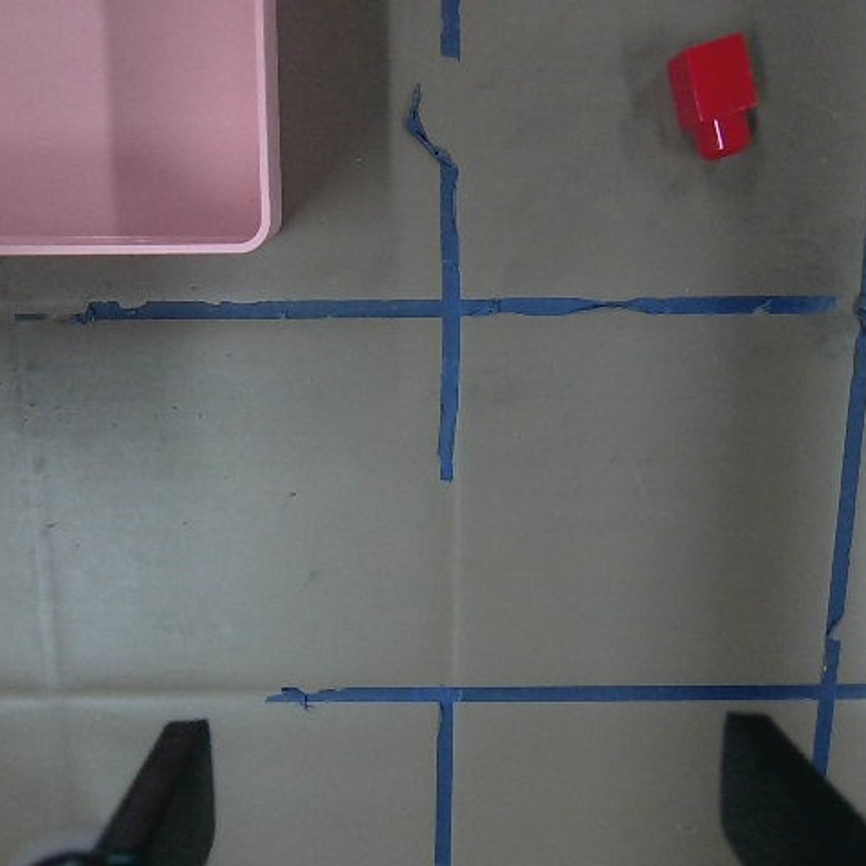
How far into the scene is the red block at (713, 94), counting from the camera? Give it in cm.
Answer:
42.7 centimeters
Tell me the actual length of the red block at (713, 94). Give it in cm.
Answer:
5.7 centimeters
